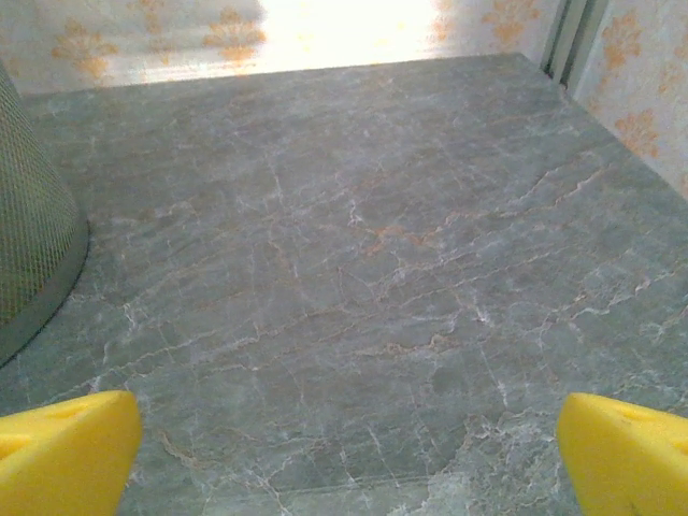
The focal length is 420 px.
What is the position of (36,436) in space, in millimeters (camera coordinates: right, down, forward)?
(-52, 30, 69)

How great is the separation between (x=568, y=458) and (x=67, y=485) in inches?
3.87

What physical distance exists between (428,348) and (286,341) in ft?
0.232

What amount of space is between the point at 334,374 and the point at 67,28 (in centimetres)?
41.6

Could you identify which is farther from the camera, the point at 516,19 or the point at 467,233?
the point at 516,19

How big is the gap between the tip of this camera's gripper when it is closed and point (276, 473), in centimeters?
9.7

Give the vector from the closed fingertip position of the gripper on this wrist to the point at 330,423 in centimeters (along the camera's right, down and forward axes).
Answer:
(-0.8, 3.8, 8.9)

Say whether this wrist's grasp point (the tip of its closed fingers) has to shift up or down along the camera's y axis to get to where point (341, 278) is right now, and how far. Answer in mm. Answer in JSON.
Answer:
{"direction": "up", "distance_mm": 21}

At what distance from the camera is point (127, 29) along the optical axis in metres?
0.396

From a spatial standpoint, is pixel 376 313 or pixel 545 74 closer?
pixel 376 313

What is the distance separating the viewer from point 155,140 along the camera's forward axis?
35.1 cm

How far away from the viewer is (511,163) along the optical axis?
0.314 m

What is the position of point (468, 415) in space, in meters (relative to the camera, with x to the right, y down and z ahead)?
(0.052, 0.071, 0.183)

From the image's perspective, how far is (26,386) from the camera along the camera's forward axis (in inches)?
7.79

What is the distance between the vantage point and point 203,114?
14.98 inches

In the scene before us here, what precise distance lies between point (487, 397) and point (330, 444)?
0.240ft

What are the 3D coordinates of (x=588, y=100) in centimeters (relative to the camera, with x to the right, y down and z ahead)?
(25.5, -16.3, 44.1)

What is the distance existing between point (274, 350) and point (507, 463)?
0.377 feet

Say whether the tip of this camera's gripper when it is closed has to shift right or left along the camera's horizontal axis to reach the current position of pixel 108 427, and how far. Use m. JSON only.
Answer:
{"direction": "left", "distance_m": 0.048}

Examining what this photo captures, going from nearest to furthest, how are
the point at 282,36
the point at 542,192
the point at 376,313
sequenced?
the point at 376,313
the point at 542,192
the point at 282,36

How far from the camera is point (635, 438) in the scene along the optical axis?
0.232ft

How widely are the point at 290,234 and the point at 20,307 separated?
14.5 cm

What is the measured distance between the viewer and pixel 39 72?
410mm

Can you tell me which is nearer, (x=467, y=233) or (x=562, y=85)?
(x=467, y=233)

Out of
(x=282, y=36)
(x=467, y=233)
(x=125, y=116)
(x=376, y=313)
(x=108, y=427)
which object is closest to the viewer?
(x=108, y=427)

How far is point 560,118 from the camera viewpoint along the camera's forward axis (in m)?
0.359

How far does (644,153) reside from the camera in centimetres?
37.8
